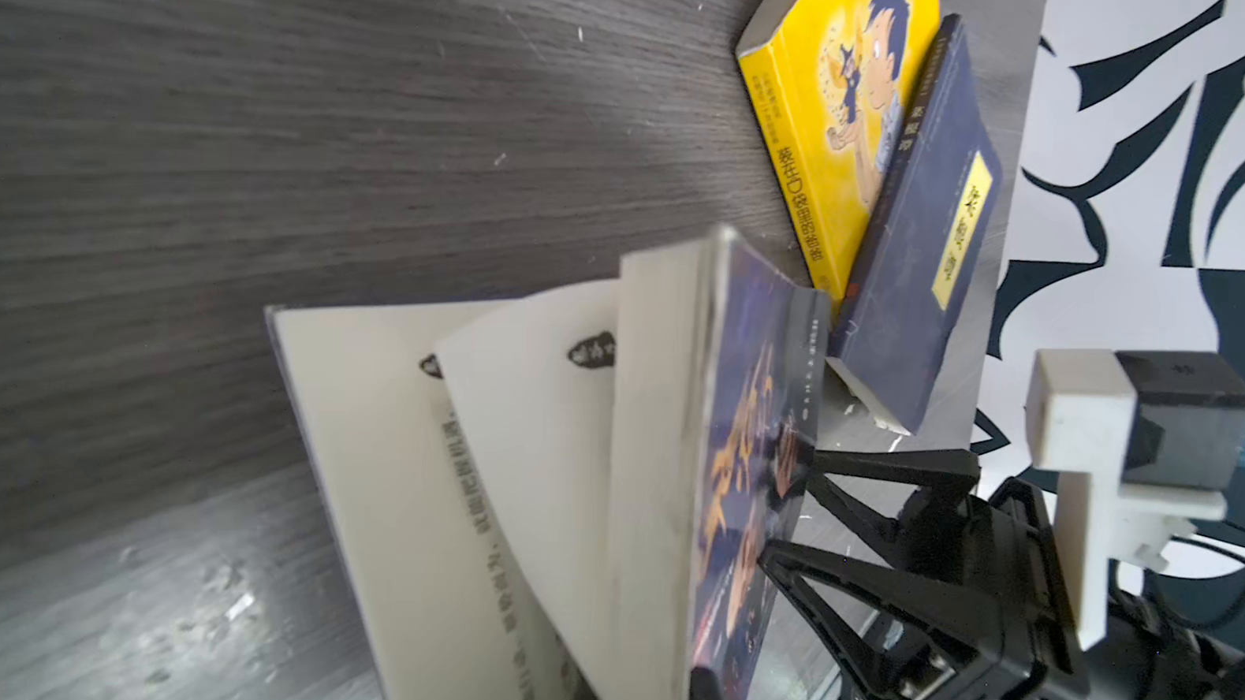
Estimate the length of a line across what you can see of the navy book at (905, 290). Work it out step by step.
Real span ≈ 18.6 cm
Edge pixels: (866, 405), (975, 89)
Span in pixels = √((975 - 866)² + (405 - 89)²) = 334 px
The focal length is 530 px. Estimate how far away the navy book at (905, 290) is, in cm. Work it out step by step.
Distance = focal length · real span / span in pixels = 530 · 18.6 / 334 = 29.5 cm
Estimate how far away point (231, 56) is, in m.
0.095
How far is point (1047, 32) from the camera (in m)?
0.559
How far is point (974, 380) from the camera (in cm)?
59.8
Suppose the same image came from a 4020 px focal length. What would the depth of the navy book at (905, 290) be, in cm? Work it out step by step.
Distance = focal length · real span / span in pixels = 4020 · 18.6 / 334 = 223.9 cm
